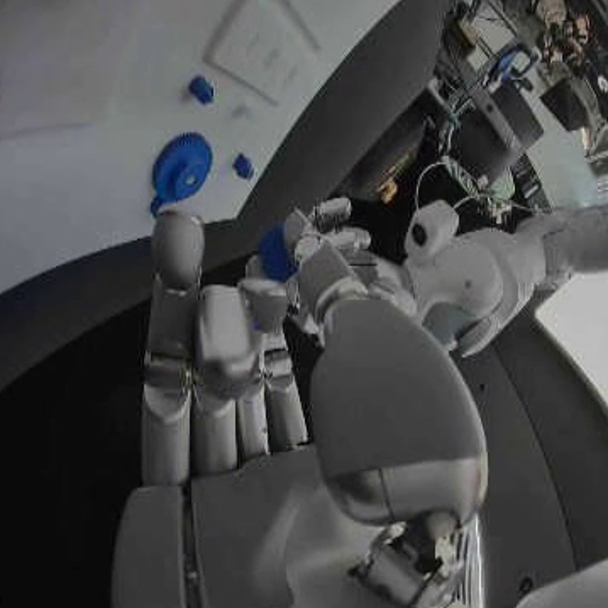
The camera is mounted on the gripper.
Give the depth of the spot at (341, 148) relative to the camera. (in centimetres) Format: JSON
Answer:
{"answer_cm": 46.8}
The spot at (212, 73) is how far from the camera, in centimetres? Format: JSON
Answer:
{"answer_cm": 13.6}
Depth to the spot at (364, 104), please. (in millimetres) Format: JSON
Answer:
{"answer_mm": 366}
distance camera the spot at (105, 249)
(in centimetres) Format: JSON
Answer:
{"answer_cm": 17.7}
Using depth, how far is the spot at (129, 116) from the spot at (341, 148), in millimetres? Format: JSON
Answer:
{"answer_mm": 447}
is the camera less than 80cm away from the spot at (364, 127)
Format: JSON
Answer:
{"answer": true}
